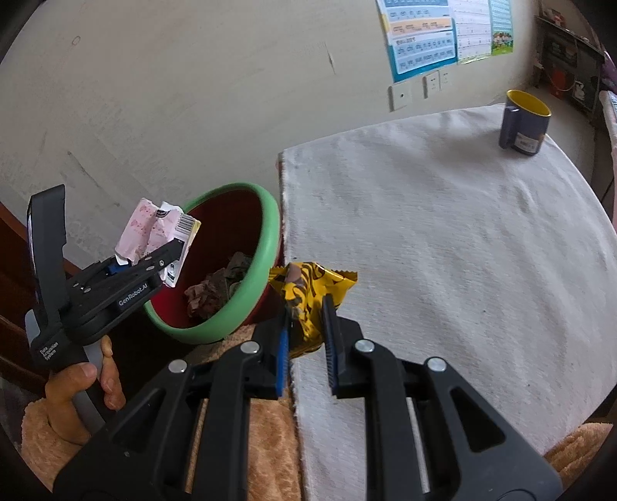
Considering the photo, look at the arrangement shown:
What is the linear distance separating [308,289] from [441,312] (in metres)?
0.159

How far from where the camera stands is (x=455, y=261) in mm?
214

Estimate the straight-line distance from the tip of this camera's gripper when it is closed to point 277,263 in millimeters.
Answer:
133

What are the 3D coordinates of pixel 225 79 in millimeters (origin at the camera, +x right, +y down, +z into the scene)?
(-162, -323, 371)

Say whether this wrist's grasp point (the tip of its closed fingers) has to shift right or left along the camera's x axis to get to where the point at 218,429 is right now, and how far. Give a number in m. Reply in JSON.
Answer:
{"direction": "left", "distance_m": 0.023}

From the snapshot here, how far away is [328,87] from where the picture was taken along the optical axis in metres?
0.488

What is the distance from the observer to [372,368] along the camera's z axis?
65 millimetres

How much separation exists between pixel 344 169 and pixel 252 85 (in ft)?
0.945

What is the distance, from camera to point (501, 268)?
7.47 inches

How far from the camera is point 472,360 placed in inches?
6.24

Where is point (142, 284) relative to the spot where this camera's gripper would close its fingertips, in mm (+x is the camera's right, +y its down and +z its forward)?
(-117, -7, 7)

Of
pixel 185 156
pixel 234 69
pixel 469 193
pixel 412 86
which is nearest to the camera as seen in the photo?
pixel 469 193

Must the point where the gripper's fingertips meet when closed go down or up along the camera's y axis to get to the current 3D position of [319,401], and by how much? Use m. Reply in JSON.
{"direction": "down", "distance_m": 0.112}

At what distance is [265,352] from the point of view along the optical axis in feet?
0.255

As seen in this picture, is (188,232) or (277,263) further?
(277,263)

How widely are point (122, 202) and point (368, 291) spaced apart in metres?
0.535

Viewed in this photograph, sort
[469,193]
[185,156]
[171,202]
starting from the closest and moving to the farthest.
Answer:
[469,193], [185,156], [171,202]

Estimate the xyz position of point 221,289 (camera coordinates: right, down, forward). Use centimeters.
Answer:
(-15.7, 8.7, 41.3)

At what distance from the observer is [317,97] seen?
496 mm

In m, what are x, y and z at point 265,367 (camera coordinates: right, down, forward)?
(-0.014, 0.043, 0.072)

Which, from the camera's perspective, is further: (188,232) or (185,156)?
(185,156)

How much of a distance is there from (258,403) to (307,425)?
1.97 inches

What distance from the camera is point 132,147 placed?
0.358 metres

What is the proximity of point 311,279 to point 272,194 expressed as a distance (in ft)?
1.768

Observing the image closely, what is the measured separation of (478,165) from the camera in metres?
0.261

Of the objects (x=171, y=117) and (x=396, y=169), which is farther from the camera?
(x=171, y=117)

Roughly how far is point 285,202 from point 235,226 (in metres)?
0.139
